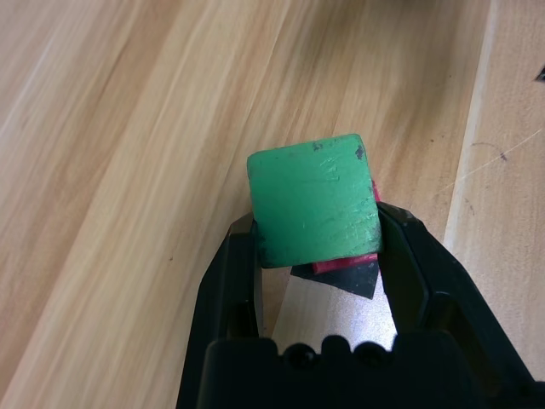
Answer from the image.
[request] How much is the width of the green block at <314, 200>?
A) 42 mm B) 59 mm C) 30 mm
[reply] A)
